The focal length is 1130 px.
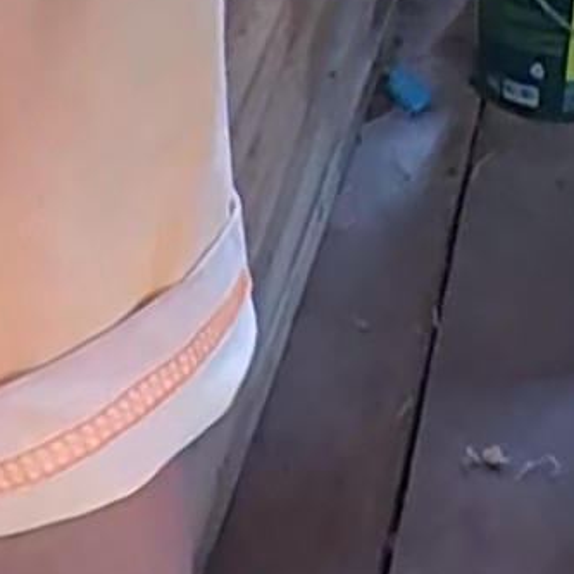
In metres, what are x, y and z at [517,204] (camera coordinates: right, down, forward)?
(0.295, -0.106, 1.436)

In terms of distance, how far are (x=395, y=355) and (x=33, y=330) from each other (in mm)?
981

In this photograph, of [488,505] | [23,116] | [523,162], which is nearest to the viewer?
[23,116]

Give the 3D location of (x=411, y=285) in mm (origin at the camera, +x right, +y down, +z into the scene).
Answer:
(138, -2, 1255)

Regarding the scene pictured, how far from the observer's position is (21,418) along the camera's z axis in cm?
21.6

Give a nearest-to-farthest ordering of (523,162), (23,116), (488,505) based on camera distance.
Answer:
(23,116) < (488,505) < (523,162)

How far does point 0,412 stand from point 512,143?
135.8 cm

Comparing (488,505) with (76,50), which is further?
(488,505)

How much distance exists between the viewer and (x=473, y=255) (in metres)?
1.397

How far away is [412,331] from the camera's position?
3.906ft

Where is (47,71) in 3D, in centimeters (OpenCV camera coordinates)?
(-4.2, -3.8, 20.4)

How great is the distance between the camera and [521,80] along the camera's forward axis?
1515mm

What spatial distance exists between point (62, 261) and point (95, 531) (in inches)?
2.26

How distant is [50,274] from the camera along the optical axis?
0.698 feet

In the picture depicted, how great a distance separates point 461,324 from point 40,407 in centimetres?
112.4

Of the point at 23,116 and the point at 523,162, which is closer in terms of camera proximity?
the point at 23,116

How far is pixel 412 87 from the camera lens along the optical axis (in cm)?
160.6

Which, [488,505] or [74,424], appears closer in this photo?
[74,424]

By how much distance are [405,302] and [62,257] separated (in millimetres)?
1038

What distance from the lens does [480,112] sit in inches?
62.90

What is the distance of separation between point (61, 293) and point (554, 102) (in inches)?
53.51

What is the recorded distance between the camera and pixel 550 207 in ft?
4.641

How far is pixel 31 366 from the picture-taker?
8.48 inches
